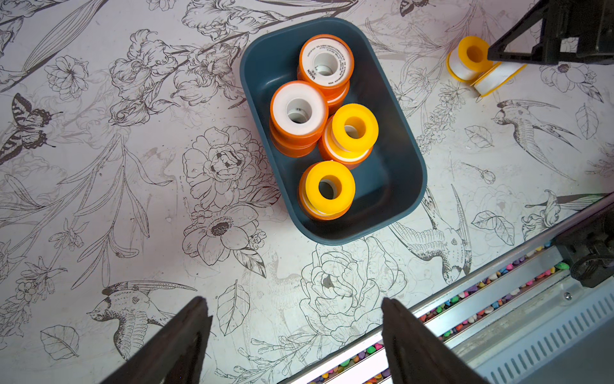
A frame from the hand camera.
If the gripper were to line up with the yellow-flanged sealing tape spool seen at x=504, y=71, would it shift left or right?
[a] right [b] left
[a] right

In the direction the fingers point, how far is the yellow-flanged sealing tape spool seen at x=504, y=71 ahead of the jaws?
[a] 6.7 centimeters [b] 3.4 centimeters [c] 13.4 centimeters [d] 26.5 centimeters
[d] 26.5 centimeters

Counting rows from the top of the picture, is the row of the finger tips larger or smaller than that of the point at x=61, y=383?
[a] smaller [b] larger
[a] smaller

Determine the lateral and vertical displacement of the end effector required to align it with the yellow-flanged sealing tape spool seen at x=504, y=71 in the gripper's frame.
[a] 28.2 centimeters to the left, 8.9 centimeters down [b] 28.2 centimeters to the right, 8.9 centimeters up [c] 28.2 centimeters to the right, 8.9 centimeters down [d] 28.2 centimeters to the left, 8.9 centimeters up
[b] 28.2 centimeters to the right, 8.9 centimeters up

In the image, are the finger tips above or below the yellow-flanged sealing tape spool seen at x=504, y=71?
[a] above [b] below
[b] below

